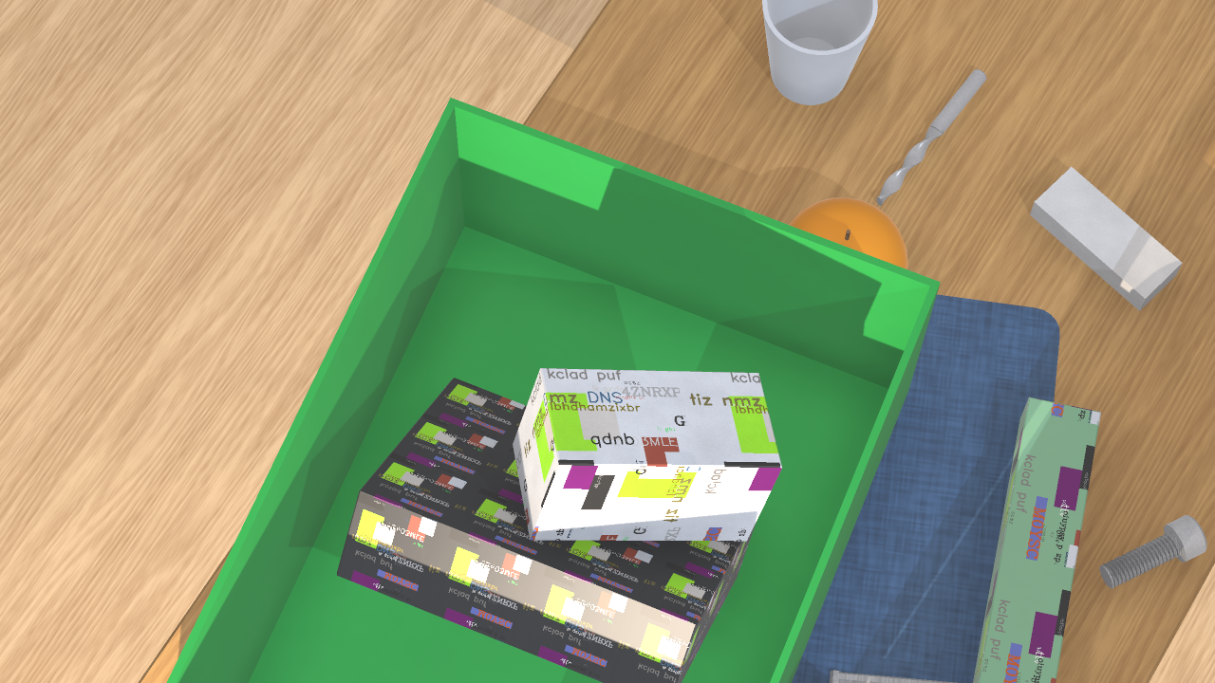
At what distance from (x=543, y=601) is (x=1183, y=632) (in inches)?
45.40

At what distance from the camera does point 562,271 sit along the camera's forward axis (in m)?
1.826

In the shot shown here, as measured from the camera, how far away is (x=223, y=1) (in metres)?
2.842

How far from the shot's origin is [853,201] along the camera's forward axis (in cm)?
178.0

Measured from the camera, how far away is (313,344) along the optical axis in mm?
2707

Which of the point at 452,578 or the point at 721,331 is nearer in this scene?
the point at 452,578

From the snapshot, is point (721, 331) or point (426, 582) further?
point (721, 331)

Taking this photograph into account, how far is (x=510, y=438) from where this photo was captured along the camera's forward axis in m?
1.707

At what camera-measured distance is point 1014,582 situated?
5.625 ft

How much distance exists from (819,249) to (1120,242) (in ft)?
0.839

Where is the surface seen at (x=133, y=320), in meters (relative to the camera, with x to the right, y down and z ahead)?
(-0.440, -0.020, 2.715)

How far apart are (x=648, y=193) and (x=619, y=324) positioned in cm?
15.2

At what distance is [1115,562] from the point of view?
68.63 inches

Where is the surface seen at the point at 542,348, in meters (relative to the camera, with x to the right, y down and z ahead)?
(-0.040, 0.004, 1.806)

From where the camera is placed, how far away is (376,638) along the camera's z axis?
5.693 ft

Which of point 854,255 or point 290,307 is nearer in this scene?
point 854,255

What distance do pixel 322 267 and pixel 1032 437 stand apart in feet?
3.687
